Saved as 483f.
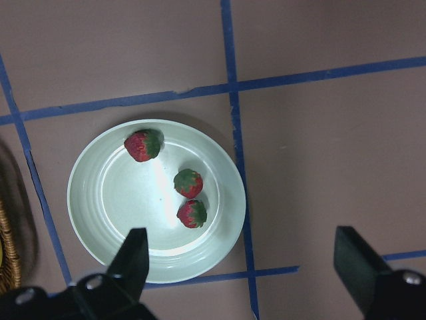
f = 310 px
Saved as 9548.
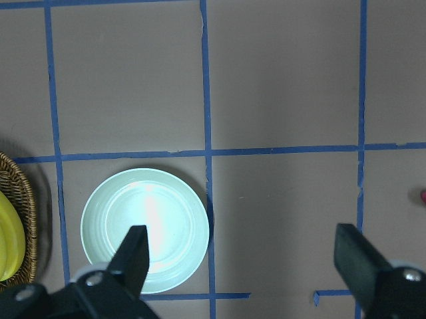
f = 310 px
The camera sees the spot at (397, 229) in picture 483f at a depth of thirty-eight centimetres.
